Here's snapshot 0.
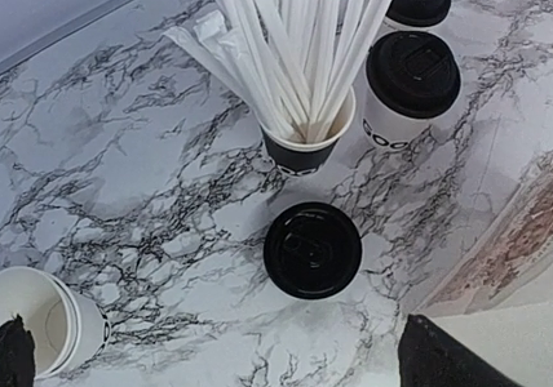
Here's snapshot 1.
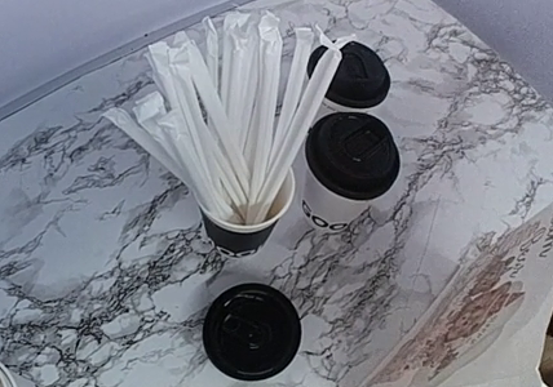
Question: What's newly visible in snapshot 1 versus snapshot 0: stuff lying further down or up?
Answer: up

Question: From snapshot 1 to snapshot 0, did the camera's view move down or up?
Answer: down

